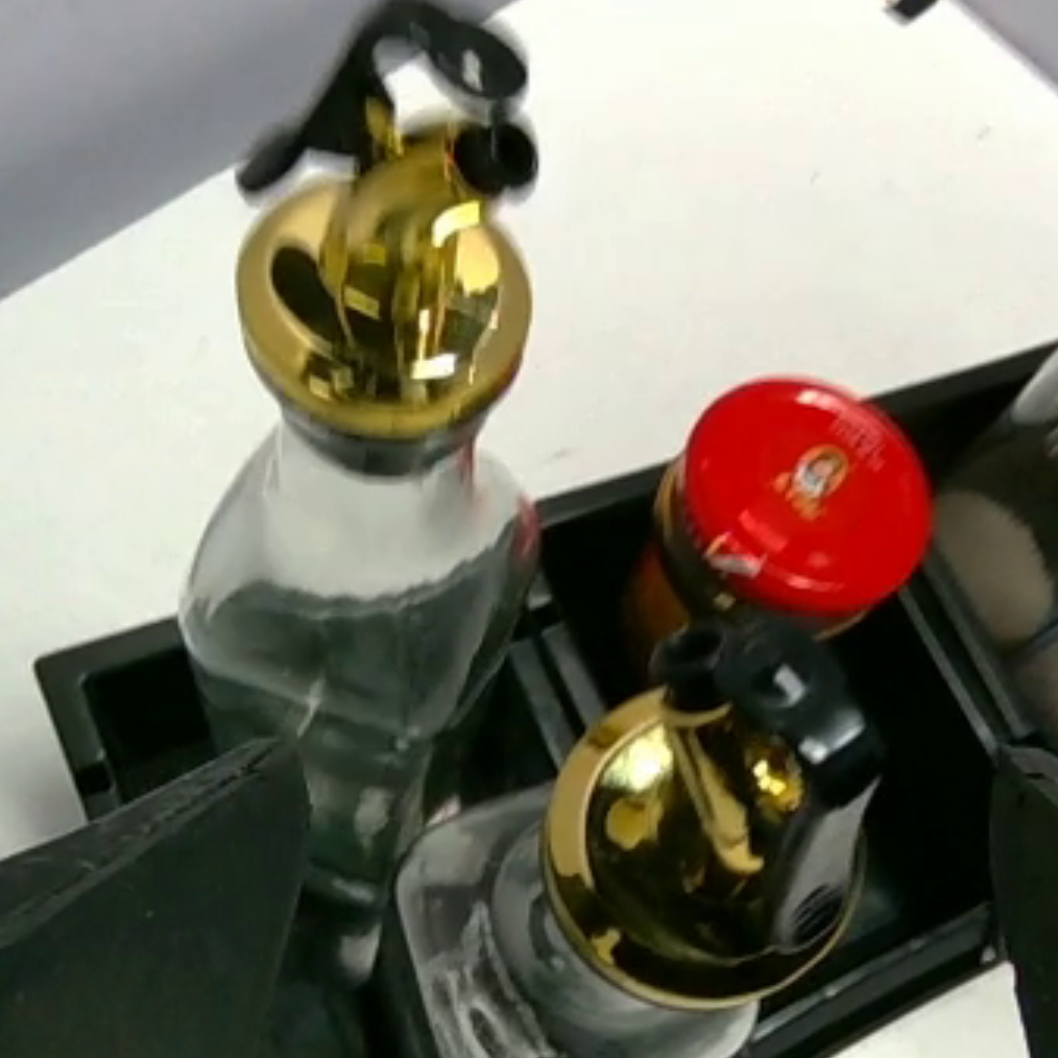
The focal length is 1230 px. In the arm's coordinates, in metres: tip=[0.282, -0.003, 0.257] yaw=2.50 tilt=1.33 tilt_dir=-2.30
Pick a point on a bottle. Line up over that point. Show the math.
Bottle: pixel (367, 558)
Going straight down, the gripper lands at: (406, 1022)
Gap right in the image ≈ -0.034 m
Gap up in the image ≈ 0.038 m
Image right, in the arm's axes = (cos(yaw), sin(yaw)) = (cos(2.50), sin(2.50)) = (-0.801, 0.598)
Image up, in the arm's axes = (-sin(yaw), cos(yaw)) = (-0.598, -0.801)
Move = gap right * image right + gap up * image up = -0.034 * (-0.801, 0.598) + 0.038 * (-0.598, -0.801) = (0.005, -0.051) m
Target = tip + move = (0.282, -0.003) + (0.005, -0.051) = (0.287, -0.054) m
Distance to move = sqrt(0.005^2 + (-0.051)^2) = 0.051 m
Already lined up (within 0.02 m)? 0.051 >= 0.02, so no
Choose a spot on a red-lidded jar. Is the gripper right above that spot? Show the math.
Red-lidded jar: pixel (790, 505)
Going straight down, the gripper lands at: (406, 1022)
Gap right in the image ≈ 0.066 m
Gap up in the image ≈ 0.108 m
Image right, in the arm's axes = (cos(yaw), sin(yaw)) = (cos(2.50), sin(2.50)) = (-0.801, 0.598)
Image up, in the arm's axes = (-sin(yaw), cos(yaw)) = (-0.598, -0.801)
Move = gap right * image right + gap up * image up = 0.066 * (-0.801, 0.598) + 0.108 * (-0.598, -0.801) = (-0.117, -0.047) m
Target = tip + move = (0.282, -0.003) + (-0.117, -0.047) = (0.165, -0.050) m
Distance to move = sqrt((-0.117)^2 + (-0.047)^2) = 0.126 m
Lined up (within 0.02 m)? 0.126 >= 0.02, so no
